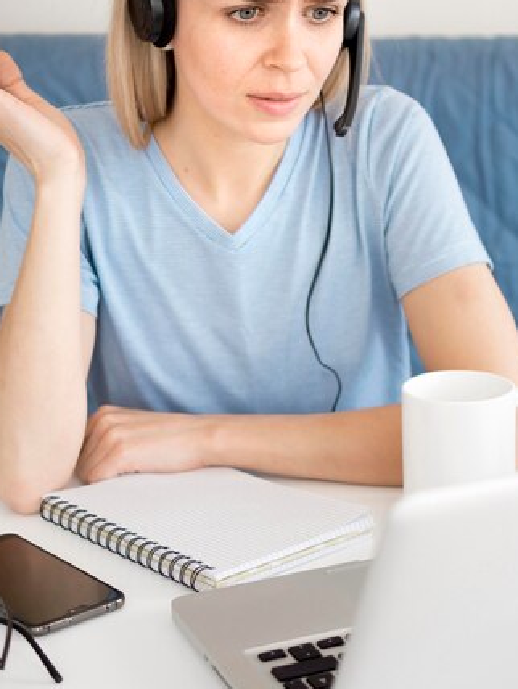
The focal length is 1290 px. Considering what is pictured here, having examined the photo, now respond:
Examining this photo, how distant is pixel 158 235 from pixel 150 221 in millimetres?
18

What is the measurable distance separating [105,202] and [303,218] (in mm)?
214

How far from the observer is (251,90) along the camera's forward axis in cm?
127

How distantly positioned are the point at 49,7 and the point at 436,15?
712mm

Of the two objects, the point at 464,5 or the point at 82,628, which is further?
the point at 464,5

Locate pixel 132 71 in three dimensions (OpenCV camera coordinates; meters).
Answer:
(-0.14, -0.30, 1.41)

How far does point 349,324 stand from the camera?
1.41 metres

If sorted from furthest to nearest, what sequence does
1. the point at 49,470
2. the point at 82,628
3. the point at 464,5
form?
the point at 464,5
the point at 49,470
the point at 82,628

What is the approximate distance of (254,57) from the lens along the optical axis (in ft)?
4.10

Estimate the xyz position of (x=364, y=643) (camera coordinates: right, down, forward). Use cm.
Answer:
(5, 13, 56)

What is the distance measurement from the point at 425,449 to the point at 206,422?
0.29m

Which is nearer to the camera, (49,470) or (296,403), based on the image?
(49,470)

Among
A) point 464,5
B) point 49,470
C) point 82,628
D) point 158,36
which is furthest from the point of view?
point 464,5

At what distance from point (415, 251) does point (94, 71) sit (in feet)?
3.24

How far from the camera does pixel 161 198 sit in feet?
4.55

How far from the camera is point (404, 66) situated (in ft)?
6.91

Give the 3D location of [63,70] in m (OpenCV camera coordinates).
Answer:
(-0.33, -0.46, 2.15)

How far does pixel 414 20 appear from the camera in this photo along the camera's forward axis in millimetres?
2337

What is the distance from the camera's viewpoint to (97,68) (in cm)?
214

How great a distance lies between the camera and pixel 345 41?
4.36 feet

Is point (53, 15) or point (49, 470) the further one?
point (53, 15)

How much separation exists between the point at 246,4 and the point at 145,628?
25.7 inches

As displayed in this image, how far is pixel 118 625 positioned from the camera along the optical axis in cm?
83
